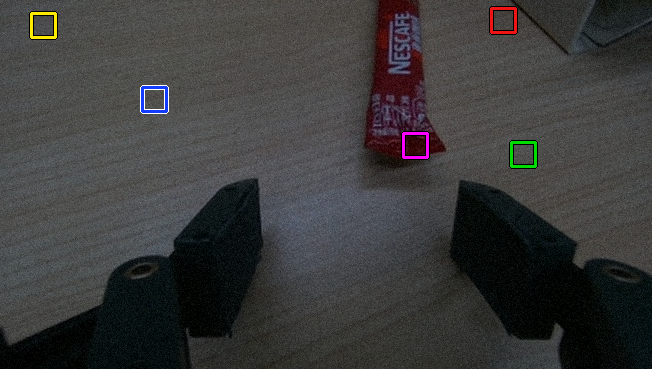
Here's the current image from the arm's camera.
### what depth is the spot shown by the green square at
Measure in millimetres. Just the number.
129

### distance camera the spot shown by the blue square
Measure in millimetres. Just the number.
140

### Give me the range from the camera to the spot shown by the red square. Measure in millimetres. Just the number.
169

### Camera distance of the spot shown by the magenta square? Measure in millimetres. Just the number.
115

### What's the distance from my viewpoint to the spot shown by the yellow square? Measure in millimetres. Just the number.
163

